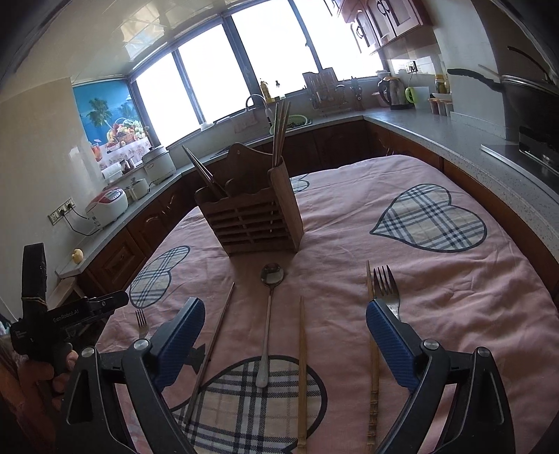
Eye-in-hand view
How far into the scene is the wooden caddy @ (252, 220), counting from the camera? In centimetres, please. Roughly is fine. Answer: Looks like 32 cm.
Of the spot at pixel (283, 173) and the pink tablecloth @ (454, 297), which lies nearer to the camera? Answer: The pink tablecloth @ (454, 297) is in front.
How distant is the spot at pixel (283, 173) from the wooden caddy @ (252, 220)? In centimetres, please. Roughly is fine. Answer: Close to 8 cm.
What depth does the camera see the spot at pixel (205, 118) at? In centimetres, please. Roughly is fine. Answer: 184 cm from the camera.
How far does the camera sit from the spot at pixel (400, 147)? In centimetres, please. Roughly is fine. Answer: It's about 71 cm away.
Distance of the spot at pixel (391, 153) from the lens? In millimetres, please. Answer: Approximately 850 mm.
